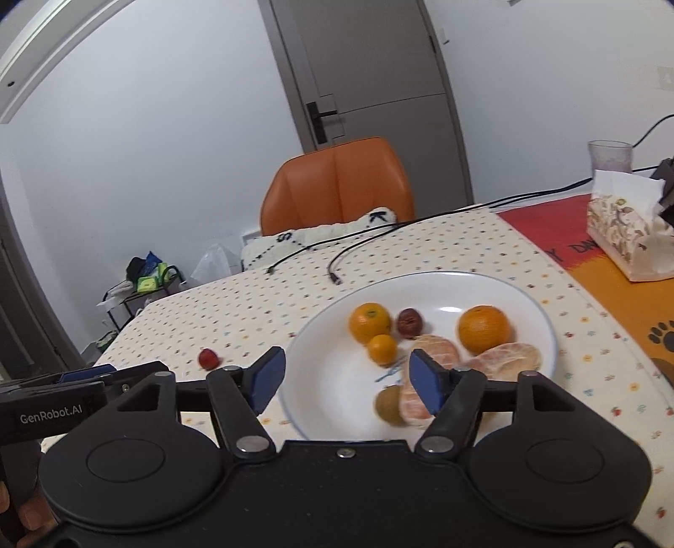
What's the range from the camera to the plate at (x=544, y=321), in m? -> 0.196 m
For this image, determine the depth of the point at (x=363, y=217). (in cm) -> 82.1 cm
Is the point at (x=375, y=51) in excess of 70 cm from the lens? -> yes
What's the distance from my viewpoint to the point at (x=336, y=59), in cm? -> 138.5 cm
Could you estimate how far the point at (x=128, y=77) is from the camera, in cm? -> 129.7 cm
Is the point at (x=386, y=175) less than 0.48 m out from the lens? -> no
